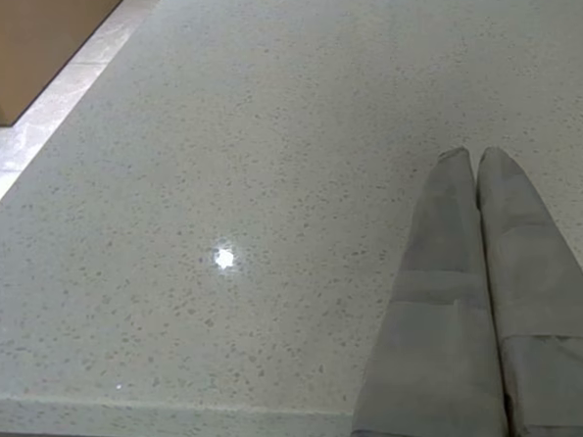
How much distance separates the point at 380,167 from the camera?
475 millimetres

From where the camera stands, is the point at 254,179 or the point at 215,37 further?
the point at 215,37

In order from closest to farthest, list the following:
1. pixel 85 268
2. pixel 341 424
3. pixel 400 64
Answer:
1. pixel 341 424
2. pixel 85 268
3. pixel 400 64

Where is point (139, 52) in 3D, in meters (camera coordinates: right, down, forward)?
(-0.142, -0.159, 0.641)

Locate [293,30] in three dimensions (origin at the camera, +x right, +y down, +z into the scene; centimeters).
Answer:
(0.2, -18.7, 63.7)

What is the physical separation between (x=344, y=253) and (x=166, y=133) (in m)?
0.20

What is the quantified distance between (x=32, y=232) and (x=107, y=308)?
9.8 cm

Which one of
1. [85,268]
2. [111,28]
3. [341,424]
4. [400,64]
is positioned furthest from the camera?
[111,28]

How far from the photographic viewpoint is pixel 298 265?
41.8cm

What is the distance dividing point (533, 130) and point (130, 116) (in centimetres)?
33.4

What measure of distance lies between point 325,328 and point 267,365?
1.55 inches

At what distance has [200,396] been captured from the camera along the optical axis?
0.36 m

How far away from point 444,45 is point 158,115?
0.27 meters

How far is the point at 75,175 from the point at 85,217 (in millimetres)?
50

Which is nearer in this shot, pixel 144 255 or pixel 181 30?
pixel 144 255

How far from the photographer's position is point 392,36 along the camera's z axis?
1.999 ft

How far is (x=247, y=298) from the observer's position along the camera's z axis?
0.40 m

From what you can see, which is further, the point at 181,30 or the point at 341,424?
the point at 181,30

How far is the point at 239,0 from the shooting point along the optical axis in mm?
700

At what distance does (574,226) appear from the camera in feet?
1.33

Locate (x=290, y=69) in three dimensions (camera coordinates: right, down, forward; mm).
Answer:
(0, -136, 587)

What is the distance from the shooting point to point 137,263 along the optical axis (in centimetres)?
44.0

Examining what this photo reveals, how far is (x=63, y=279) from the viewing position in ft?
1.44
